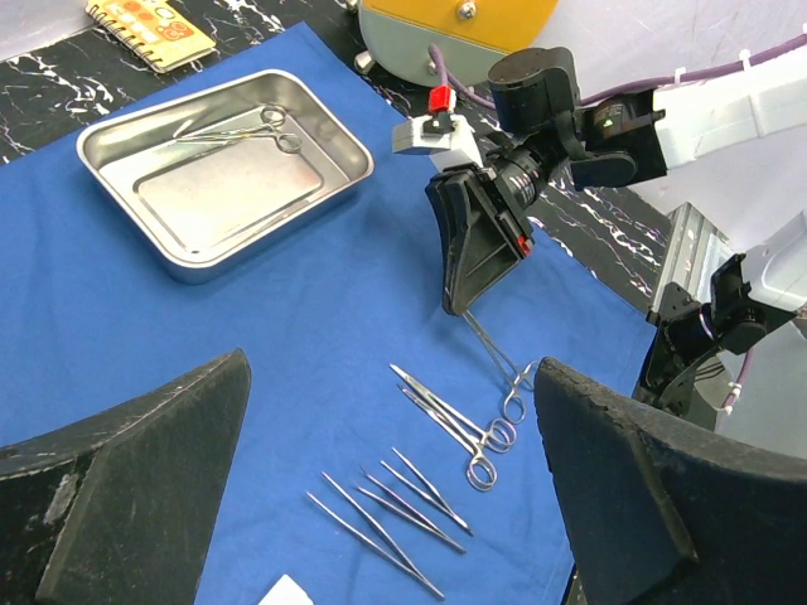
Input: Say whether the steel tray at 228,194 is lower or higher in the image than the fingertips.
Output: higher
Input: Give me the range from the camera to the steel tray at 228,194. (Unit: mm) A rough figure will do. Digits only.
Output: 479
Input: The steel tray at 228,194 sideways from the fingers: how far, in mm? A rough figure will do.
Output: left by 161
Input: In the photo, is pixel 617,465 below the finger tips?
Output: yes
